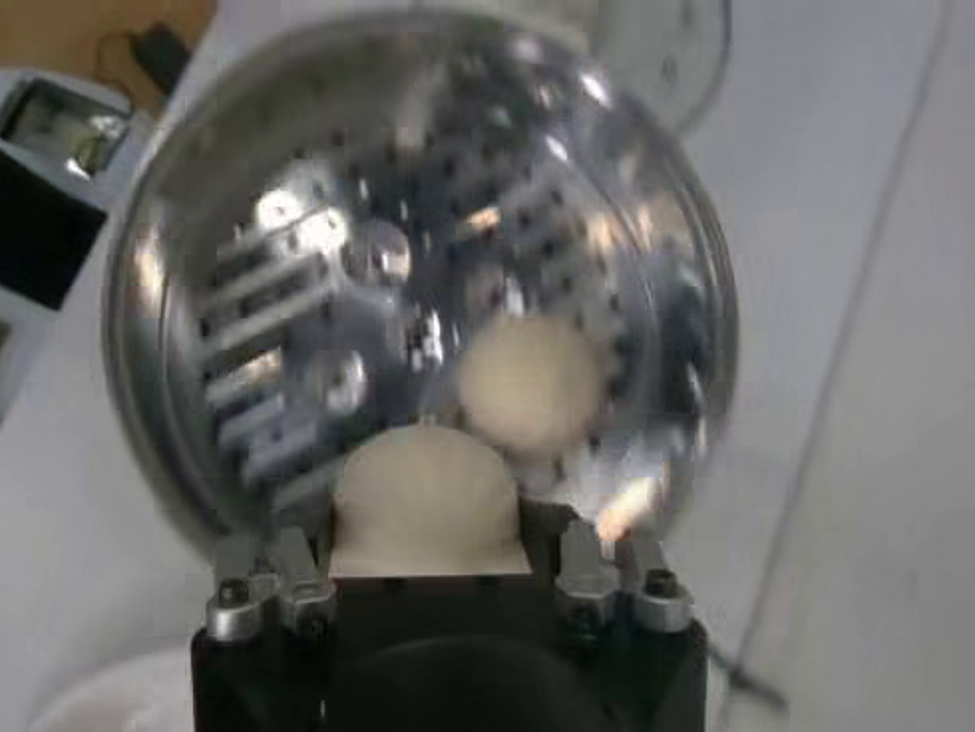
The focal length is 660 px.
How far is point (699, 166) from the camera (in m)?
0.556
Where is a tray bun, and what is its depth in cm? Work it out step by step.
Position in the image: (530, 380)
Edge pixels: (473, 345), (590, 423)
Size in pixels = √((590 - 473)² + (423 - 345)²) = 141 px
True size ≈ 7.4 cm
Distance from the camera = focal length · true size / size in pixels = 660 · 7.4 / 141 = 34.6 cm
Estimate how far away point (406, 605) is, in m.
0.156
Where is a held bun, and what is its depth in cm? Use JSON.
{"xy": [426, 498], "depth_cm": 22.7}
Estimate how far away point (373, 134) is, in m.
0.381
